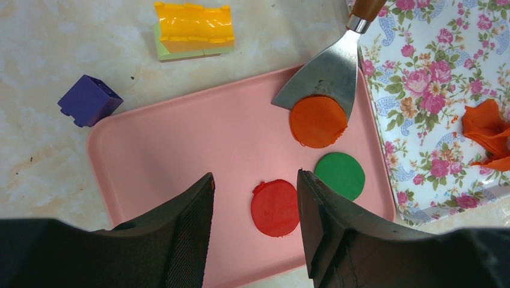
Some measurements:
<question>If y increases upward from the bottom of the image, is the y of the brown wooden handle minus the y of the ragged orange-red dough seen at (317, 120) negative or positive?</question>
<answer>positive</answer>
<question>If the brown wooden handle slid sideways at a constant speed, which way, left or right, would get it out of the photo sooner?</question>
<answer>right</answer>
